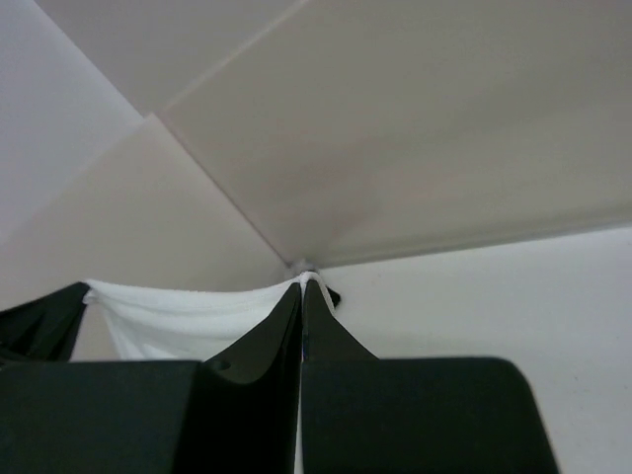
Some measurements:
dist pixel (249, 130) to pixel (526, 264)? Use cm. ~60.2 cm
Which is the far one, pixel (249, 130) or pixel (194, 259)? Pixel (194, 259)
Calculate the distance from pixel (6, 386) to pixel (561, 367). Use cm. ~63.2 cm
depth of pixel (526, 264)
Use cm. ~67.7 cm
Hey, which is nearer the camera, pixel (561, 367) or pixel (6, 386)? Pixel (6, 386)
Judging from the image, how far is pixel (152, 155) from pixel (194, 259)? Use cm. ~26.4 cm
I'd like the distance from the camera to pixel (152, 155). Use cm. ~90.6 cm
